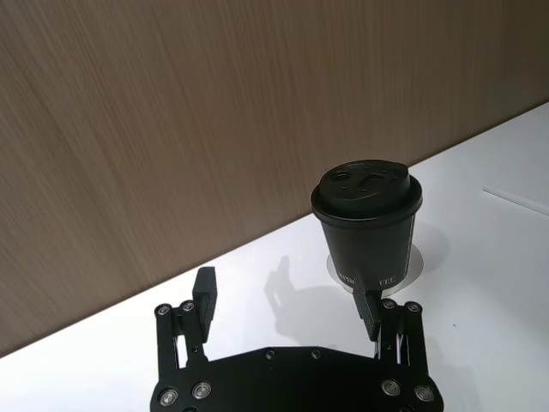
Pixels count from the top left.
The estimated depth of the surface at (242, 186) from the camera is 39.2 cm.
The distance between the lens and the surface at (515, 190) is 39.9 cm.
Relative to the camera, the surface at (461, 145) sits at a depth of 52.3 cm.
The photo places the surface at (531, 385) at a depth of 21.6 cm.
